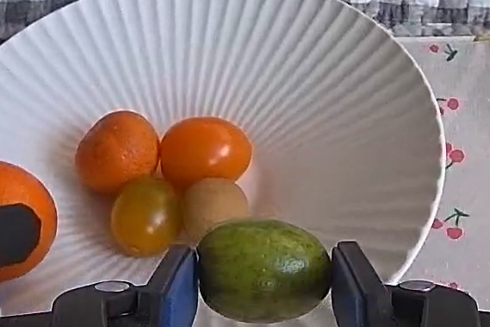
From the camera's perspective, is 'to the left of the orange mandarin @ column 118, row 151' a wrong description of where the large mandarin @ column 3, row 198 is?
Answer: No.
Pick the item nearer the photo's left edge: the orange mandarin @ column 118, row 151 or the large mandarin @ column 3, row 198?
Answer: The large mandarin.
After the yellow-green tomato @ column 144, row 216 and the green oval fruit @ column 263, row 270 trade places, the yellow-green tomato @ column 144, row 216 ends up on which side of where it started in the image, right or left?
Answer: Right.
